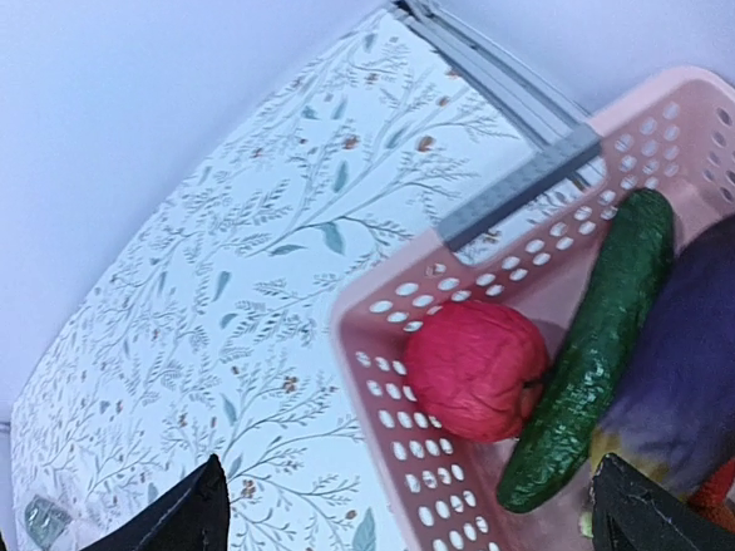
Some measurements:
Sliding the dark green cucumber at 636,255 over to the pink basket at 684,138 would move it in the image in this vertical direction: up.
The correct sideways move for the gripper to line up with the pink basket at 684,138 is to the right.
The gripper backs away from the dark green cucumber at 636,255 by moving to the left.
